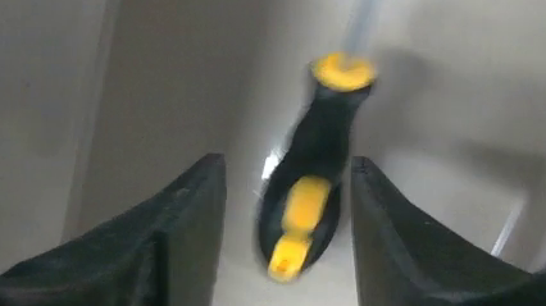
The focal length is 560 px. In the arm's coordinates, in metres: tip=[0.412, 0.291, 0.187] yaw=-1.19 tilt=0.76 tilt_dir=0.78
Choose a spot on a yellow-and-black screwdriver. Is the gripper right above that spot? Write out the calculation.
Yellow-and-black screwdriver: pixel (299, 213)
Spot straight below the gripper: (292, 160)
Offset right in the picture ≈ 0.005 m
Offset up in the picture ≈ -0.013 m
Picture right, in the arm's axes = (cos(yaw), sin(yaw)) = (cos(-1.19), sin(-1.19)) = (0.372, -0.928)
Picture up, in the arm's axes = (-sin(yaw), cos(yaw)) = (0.928, 0.372)
Move = offset right · picture right + offset up · picture up = 0.005 · (0.372, -0.928) + (-0.013) · (0.928, 0.372) = (-0.010, -0.009) m
Target = tip + move = (0.412, 0.291) + (-0.010, -0.009) = (0.402, 0.282) m
Distance to move = √((-0.010)² + (-0.009)²) = 0.013 m
Lined up (within 0.02 m)? 0.013 < 0.02, so yes
